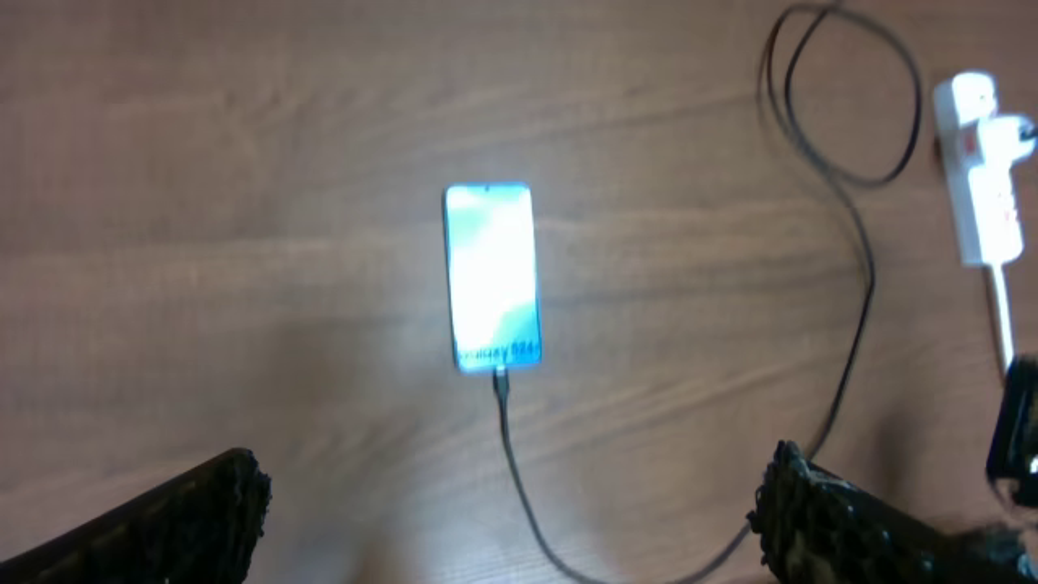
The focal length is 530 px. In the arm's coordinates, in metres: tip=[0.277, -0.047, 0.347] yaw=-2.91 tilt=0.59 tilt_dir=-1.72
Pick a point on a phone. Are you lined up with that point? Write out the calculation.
Phone: at (490, 276)
Going straight down, the gripper lands at: (417, 367)
Error right in the picture: about 0.059 m
Error up in the picture: about 0.077 m
Picture right, in the arm's axes = (cos(yaw), sin(yaw)) = (cos(-2.91), sin(-2.91)) = (-0.973, -0.230)
Picture up, in the arm's axes = (-sin(yaw), cos(yaw)) = (0.230, -0.973)
Move = error right * picture right + error up * picture up = 0.059 * (-0.973, -0.230) + 0.077 * (0.230, -0.973) = (-0.040, -0.088) m
Target = tip + move = (0.277, -0.047) + (-0.040, -0.088) = (0.237, -0.135) m
Distance to move = sqrt((-0.040)^2 + (-0.088)^2) = 0.097 m
Lined up (within 0.02 m)? 0.097 >= 0.02, so no
